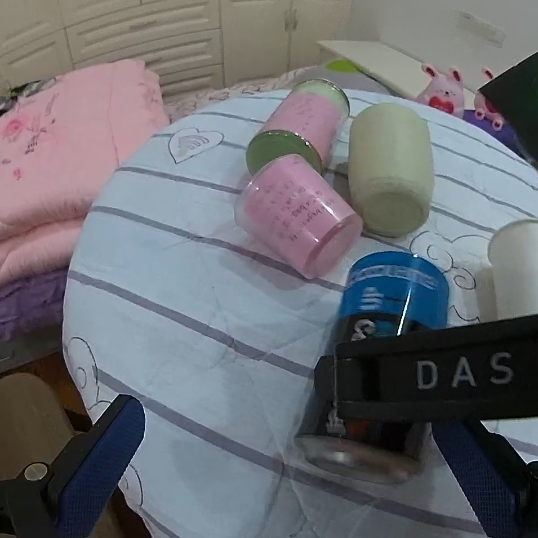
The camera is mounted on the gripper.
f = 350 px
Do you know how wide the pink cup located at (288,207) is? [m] Approximately 0.057m.
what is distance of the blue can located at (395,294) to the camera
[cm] Approximately 16.4cm.
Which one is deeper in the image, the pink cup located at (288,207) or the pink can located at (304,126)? The pink can.
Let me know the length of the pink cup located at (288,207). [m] Approximately 0.081m.
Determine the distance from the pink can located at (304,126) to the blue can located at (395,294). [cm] Approximately 16.6cm.
